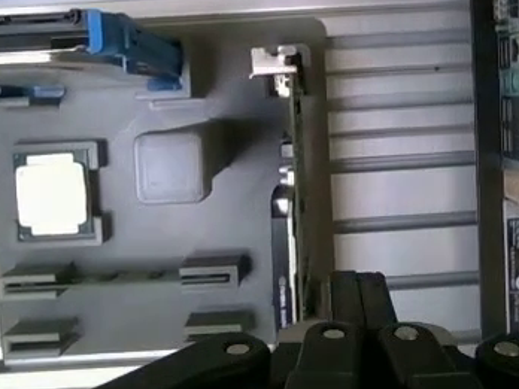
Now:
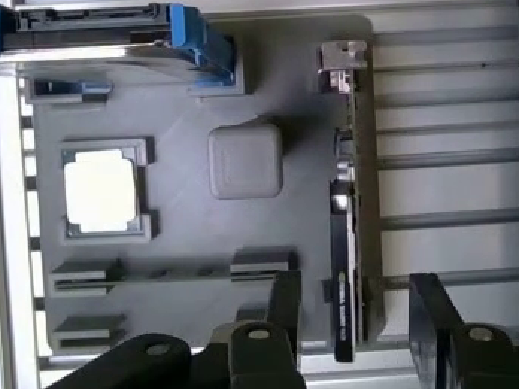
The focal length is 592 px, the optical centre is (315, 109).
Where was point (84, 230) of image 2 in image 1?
[35, 233]
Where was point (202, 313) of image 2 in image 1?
[155, 316]
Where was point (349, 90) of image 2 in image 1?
[289, 94]
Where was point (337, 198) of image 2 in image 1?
[279, 202]
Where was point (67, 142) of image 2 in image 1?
[20, 145]
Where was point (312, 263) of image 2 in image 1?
[263, 266]
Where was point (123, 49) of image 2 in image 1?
[46, 55]
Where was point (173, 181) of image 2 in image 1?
[125, 184]
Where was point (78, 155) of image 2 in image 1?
[29, 159]
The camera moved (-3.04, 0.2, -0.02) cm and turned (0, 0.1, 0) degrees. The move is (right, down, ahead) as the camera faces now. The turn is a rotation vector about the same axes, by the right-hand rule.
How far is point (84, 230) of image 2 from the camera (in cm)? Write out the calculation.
Same point in image 1: (35, 233)
Lens distortion: small
Without the rotation = (35, 233) rotated by (0, -0.1, 0) degrees = (34, 233)
Shift in x = 34 - 84 = -50 px
Pixels from centre = 34 - 315 = -281 px
Depth = (focal length · move right - pixels from centre · move ahead) / shift = (592 · (-3.04) - (-281) · (-0.02)) / (-50) = (-1799.68 - 5.62) / (-50) = -1805.3 / (-50) = 36.1 cm
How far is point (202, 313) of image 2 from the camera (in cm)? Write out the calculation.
Same point in image 1: (155, 316)
Lens distortion: small
Without the rotation = (155, 316) rotated by (0, -0.1, 0) degrees = (154, 316)
Shift in x = 154 - 202 = -48 px
Pixels from centre = 154 - 315 = -161 px
Depth = (focal length · move right - pixels from centre · move ahead) / shift = (592 · (-3.04) - (-161) · (-0.02)) / (-48) = (-1799.68 - 3.22) / (-48) = -1802.9 / (-48) = 37.6 cm
